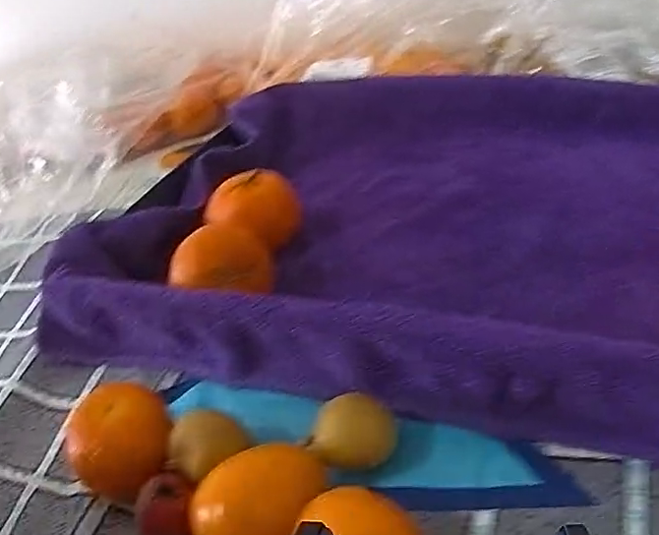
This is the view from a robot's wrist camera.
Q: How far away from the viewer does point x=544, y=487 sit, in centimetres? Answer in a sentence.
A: Point x=544, y=487 appears at a camera distance of 15.2 cm.
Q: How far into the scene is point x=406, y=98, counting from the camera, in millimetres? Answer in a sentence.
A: From the lens, point x=406, y=98 is about 339 mm away.
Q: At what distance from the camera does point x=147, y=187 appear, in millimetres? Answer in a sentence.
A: The depth of point x=147, y=187 is 401 mm.
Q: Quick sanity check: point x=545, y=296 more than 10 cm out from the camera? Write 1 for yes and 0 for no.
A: 1
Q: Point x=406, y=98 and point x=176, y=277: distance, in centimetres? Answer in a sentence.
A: A straight line from point x=406, y=98 to point x=176, y=277 would be 18.3 cm long.
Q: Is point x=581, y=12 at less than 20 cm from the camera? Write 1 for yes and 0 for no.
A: 0
